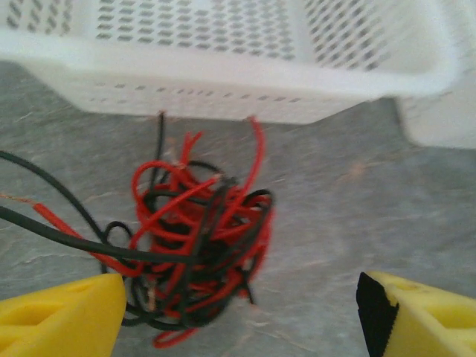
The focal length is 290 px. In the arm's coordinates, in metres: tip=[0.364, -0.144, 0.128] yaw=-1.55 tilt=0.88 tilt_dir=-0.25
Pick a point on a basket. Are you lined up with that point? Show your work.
Basket: at (141, 55)
Spot straight below the gripper: (202, 291)
Error right in the picture ≈ -0.039 m
Error up in the picture ≈ 0.087 m
Picture right, in the arm's axes = (cos(yaw), sin(yaw)) = (cos(-1.55), sin(-1.55)) = (0.021, -1.000)
Picture up, in the arm's axes = (-sin(yaw), cos(yaw)) = (1.000, 0.021)
Move = error right · picture right + error up · picture up = -0.039 · (0.021, -1.000) + 0.087 · (1.000, 0.021) = (0.086, 0.041) m
Goal = tip + move = (0.364, -0.144) + (0.086, 0.041) = (0.450, -0.103) m
Distance to move = √(0.086² + 0.041²) = 0.095 m
Lined up (within 0.02 m)? 0.095 ≥ 0.02, so no
